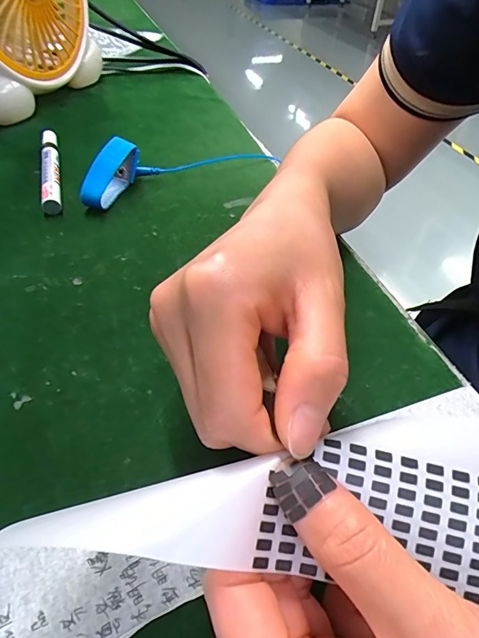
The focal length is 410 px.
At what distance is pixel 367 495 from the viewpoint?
12.9cm

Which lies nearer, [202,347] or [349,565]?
[349,565]

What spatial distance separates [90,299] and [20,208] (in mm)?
134

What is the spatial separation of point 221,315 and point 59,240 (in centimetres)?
24.1

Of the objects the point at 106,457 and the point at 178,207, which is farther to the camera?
the point at 178,207

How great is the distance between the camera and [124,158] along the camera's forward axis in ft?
1.139

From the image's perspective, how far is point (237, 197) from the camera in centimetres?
36.8

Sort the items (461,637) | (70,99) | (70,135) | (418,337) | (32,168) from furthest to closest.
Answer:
1. (70,99)
2. (70,135)
3. (32,168)
4. (418,337)
5. (461,637)

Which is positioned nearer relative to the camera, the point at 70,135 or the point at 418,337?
the point at 418,337

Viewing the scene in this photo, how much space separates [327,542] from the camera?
10.9 cm

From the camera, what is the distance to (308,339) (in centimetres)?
13.4

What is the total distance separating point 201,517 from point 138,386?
0.386 feet

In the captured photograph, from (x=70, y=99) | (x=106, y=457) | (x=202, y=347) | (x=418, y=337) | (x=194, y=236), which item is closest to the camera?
(x=202, y=347)

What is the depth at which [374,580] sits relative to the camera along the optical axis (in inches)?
3.95

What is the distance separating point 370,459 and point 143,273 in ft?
0.697

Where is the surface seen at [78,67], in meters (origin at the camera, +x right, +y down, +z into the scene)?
(-0.209, -0.326, 0.527)

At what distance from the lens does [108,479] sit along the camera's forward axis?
19.5cm

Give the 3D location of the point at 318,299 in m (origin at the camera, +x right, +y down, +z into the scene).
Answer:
(0.028, -0.007, 0.143)

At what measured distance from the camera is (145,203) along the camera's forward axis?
0.356 metres

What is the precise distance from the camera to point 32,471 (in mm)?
196

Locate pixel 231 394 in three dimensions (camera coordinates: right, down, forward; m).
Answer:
(-0.002, 0.023, 0.125)

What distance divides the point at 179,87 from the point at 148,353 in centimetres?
46.3

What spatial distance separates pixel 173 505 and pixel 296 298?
79 millimetres
